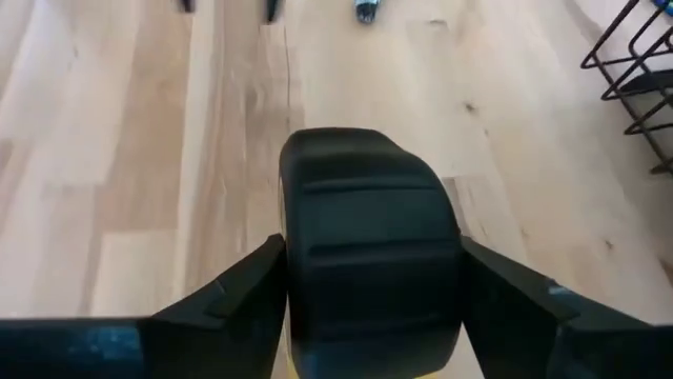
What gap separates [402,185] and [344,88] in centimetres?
19.4

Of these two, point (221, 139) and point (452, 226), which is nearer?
point (452, 226)

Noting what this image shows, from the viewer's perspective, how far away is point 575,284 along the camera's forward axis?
8.41 inches

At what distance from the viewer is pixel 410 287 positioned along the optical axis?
0.085 metres

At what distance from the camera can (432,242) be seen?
0.087m

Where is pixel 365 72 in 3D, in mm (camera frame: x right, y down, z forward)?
(23, -97, 279)

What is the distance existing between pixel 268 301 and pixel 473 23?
0.325 metres

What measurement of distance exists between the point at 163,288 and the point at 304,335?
153 mm

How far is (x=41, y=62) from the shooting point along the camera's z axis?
0.265 meters

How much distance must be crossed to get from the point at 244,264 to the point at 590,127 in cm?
29.7

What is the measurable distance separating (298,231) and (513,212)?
0.645 ft

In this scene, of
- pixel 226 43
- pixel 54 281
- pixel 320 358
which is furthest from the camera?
pixel 226 43

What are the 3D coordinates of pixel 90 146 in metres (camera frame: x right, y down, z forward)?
(-0.173, -0.031, 0.237)

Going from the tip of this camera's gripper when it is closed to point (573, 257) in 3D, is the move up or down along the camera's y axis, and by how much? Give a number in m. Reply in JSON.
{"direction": "down", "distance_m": 0.025}

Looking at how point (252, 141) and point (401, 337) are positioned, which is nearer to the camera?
point (401, 337)

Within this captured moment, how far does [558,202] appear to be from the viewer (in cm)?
23.8

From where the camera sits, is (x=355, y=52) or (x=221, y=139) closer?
(x=221, y=139)

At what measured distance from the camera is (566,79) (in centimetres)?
28.7

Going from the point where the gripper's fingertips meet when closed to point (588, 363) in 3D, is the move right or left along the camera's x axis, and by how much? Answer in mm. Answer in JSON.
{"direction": "right", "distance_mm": 28}

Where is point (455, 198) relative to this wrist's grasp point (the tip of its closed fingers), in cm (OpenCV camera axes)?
(7.1, -1.3, 12.5)

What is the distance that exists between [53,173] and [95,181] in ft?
0.097

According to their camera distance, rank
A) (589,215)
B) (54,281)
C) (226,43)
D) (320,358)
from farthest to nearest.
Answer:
(226,43)
(589,215)
(54,281)
(320,358)

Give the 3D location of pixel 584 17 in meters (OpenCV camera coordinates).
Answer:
(0.236, -0.166, 0.323)

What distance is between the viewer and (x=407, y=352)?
87 millimetres

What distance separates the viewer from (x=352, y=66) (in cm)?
28.1

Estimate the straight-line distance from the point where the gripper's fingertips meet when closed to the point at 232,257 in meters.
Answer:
0.128

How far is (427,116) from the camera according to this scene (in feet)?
0.863
